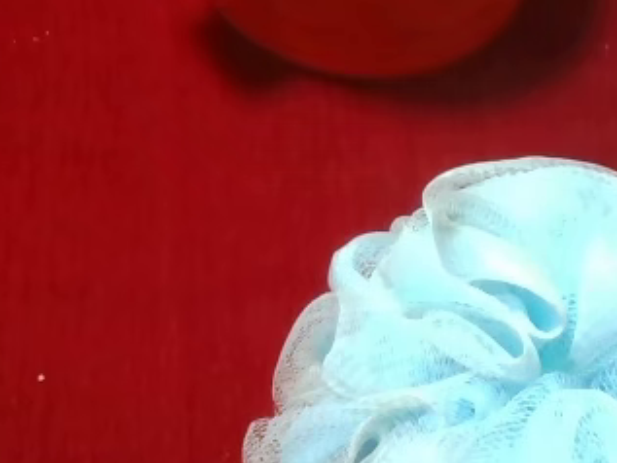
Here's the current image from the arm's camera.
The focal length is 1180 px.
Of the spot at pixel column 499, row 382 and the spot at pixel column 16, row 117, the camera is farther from the spot at pixel column 16, row 117.
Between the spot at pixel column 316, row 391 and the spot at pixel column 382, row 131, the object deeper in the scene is the spot at pixel column 382, row 131.
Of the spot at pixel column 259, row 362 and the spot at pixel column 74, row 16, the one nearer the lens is the spot at pixel column 259, row 362.
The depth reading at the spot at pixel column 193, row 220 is 41.6 cm.
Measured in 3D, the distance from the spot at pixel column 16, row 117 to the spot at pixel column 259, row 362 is 13.1 cm.
